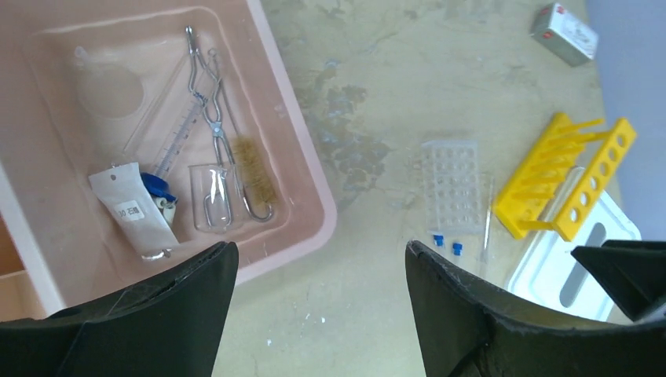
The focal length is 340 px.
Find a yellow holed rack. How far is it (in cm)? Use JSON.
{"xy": [525, 195], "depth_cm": 53.5}
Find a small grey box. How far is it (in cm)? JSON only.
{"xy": [561, 31], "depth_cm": 56.5}
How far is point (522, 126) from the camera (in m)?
0.567
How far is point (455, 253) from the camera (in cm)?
49.8
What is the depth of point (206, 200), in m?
0.385
